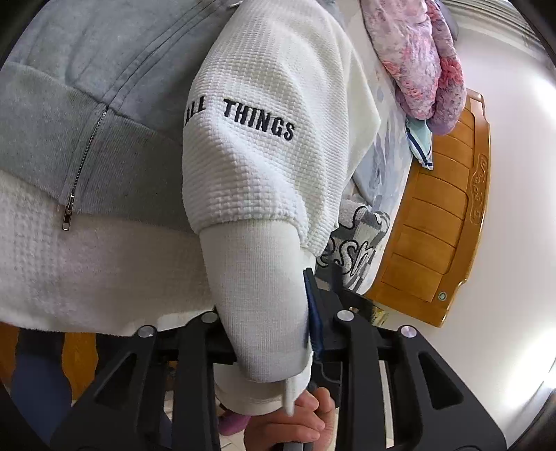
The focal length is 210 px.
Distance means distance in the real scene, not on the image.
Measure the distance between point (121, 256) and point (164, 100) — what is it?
0.457 feet

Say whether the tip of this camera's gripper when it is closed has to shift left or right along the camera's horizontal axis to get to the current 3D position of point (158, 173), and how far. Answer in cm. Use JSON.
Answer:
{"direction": "left", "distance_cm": 9.8}

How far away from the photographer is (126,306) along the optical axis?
0.168m

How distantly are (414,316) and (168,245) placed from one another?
1204 millimetres

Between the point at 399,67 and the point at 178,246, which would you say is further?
the point at 399,67

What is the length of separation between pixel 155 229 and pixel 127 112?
0.106 metres

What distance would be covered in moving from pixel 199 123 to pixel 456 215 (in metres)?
1.328

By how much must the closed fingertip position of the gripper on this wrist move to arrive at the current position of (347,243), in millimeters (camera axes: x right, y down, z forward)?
(120, -3, 216)

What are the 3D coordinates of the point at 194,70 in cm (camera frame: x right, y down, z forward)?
(-6.9, -13.2, 13.7)

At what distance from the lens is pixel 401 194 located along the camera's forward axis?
1014 mm

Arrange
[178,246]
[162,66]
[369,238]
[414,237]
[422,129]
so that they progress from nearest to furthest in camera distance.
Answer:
[162,66]
[178,246]
[369,238]
[422,129]
[414,237]

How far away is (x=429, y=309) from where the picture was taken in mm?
869

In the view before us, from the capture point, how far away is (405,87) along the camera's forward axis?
0.514 metres

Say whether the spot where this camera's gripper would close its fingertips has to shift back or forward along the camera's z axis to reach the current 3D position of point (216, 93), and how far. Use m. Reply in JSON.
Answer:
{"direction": "back", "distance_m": 0.037}

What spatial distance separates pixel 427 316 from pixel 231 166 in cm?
126.3

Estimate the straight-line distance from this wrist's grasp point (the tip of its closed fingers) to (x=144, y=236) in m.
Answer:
0.125

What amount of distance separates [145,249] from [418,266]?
1.190 m

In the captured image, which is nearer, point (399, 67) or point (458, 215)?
point (399, 67)

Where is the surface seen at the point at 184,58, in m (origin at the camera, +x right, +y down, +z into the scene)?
(-0.076, -0.138, 0.125)

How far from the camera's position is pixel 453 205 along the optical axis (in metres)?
0.907

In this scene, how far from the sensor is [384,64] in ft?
1.417

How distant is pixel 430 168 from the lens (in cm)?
99.3

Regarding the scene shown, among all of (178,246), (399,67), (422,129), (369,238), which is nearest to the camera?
(178,246)

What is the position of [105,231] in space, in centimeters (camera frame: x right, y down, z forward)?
(-14.1, 0.6, 13.5)

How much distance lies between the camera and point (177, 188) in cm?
17.5

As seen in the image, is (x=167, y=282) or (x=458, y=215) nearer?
(x=167, y=282)

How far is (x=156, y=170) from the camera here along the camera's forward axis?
15.3cm
